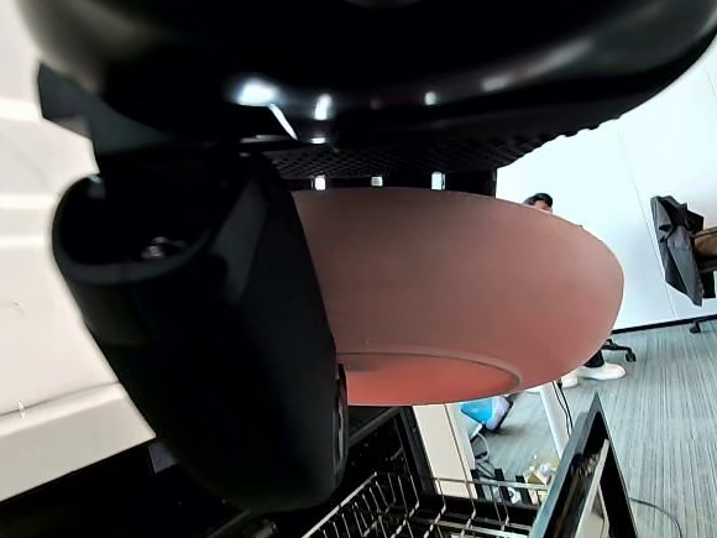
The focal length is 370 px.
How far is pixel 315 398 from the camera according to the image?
61 millimetres

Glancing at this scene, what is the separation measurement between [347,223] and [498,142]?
30 millimetres

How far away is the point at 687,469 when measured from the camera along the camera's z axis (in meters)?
1.219

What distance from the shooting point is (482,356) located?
80mm

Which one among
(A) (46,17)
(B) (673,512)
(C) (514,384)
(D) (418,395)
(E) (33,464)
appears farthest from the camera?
(B) (673,512)

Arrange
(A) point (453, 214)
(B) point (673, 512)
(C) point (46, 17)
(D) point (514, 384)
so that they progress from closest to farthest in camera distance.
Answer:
(C) point (46, 17) < (A) point (453, 214) < (D) point (514, 384) < (B) point (673, 512)

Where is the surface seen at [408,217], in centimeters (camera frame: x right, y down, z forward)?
(1.0, -1.0, 7.3)

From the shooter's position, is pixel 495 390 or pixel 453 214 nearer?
pixel 453 214

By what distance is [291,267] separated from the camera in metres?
0.054

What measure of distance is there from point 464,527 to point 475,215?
0.503 metres

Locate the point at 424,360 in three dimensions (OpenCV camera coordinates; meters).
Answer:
(0.014, 0.020, 0.079)

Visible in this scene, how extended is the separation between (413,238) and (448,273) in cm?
1.0

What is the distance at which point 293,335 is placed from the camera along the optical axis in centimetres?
5.4

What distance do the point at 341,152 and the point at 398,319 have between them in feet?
0.107

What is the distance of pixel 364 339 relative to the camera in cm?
7.2

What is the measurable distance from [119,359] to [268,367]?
1.8cm

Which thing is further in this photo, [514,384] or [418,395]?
[418,395]

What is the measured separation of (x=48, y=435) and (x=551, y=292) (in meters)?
0.342

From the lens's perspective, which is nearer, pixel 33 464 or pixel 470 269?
pixel 470 269

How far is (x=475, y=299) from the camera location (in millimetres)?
75

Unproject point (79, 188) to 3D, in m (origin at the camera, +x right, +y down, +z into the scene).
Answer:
(-0.035, -0.010, 0.049)

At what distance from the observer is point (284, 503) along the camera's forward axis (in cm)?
6.5

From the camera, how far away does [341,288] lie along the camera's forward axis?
0.071 m
